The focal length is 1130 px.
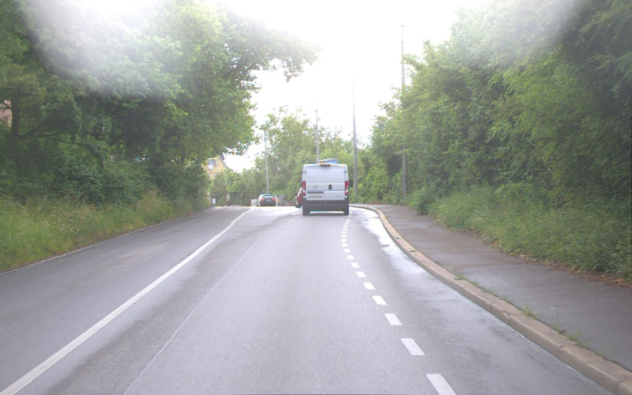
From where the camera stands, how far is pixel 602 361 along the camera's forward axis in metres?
8.98

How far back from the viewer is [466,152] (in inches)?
1374

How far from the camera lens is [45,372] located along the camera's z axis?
9342 mm

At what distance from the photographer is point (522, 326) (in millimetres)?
11521

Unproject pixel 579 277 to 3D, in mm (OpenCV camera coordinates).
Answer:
(3644, 1149, 15461)

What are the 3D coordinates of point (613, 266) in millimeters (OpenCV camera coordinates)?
(3982, 967, 15018)

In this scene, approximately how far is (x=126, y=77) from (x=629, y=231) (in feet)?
61.5

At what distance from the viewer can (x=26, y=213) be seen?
2759cm

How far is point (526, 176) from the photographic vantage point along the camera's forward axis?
2639 centimetres

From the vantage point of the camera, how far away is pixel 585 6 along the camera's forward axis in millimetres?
14576

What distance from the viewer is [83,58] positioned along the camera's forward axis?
99.5 feet

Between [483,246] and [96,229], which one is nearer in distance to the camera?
[483,246]

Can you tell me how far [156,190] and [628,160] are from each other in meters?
36.6

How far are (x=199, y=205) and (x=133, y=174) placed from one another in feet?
72.3

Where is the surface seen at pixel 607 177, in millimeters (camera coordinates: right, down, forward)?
(4723, -253, 18149)

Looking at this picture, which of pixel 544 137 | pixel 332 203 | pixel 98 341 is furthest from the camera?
pixel 332 203

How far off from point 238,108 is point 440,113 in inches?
1422

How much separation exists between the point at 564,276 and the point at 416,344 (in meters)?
5.83

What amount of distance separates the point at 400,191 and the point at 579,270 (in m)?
56.8

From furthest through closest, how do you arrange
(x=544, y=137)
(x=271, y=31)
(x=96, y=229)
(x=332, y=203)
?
(x=271, y=31) > (x=332, y=203) > (x=96, y=229) > (x=544, y=137)

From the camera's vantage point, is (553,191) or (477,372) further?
(553,191)

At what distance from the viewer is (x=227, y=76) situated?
2379 inches

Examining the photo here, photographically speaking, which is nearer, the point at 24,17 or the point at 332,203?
the point at 24,17
